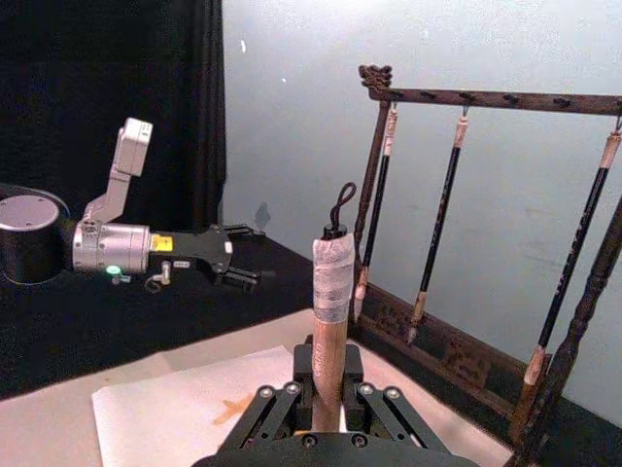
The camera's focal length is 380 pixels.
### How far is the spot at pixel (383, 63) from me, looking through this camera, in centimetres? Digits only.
64.6

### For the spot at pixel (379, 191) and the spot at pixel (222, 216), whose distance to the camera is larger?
spot at pixel (222, 216)

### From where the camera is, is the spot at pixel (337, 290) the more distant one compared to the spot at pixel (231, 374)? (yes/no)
no

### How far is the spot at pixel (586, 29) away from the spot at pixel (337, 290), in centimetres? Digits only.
50.0

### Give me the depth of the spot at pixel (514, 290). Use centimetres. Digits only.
52.4

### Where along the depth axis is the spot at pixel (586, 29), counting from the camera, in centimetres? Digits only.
43.1

